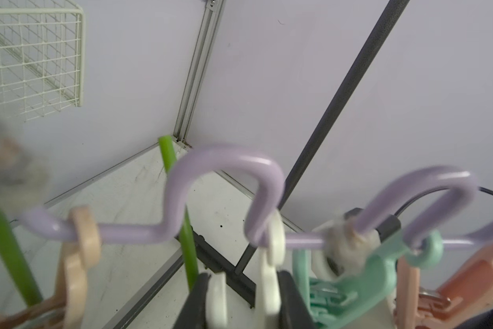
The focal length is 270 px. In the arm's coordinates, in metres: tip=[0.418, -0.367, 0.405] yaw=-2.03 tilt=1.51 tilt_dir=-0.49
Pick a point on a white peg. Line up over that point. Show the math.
White peg: pixel (268, 263)
Going straight down, the gripper lands at: (246, 287)
Gap right in the image ≈ 0.001 m
Gap up in the image ≈ -0.002 m
Image right, in the arm's axes = (cos(yaw), sin(yaw)) = (cos(-2.03), sin(-2.03)) = (-0.443, -0.896)
Image up, in the arm's axes = (-sin(yaw), cos(yaw)) = (0.896, -0.443)
Move = gap right * image right + gap up * image up = 0.001 * (-0.443, -0.896) + (-0.002) * (0.896, -0.443) = (-0.002, 0.000) m
Target = tip + move = (0.418, -0.367) + (-0.002, 0.000) = (0.416, -0.367) m
Distance to move = sqrt((-0.002)^2 + 0.000^2) = 0.002 m
Lined up to begin with (within 0.02 m)? 0.002 < 0.02, so yes
